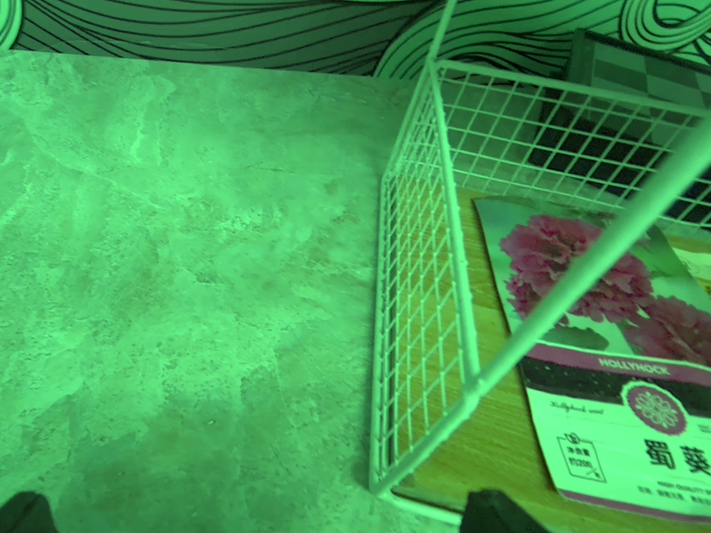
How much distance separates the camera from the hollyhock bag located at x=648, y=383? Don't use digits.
Twenty-four centimetres.
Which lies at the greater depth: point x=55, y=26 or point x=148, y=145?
Point x=55, y=26.
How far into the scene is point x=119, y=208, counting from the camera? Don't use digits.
Twenty-three centimetres.
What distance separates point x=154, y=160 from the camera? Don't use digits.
Twenty-seven centimetres.
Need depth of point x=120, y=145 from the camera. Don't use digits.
Twenty-seven centimetres.
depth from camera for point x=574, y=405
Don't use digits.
Twenty-two centimetres.
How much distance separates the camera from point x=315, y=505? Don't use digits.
Seventeen centimetres.
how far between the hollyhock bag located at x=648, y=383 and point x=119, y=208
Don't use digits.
Twenty-nine centimetres.
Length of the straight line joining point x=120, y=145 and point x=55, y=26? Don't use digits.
Eighteen centimetres.
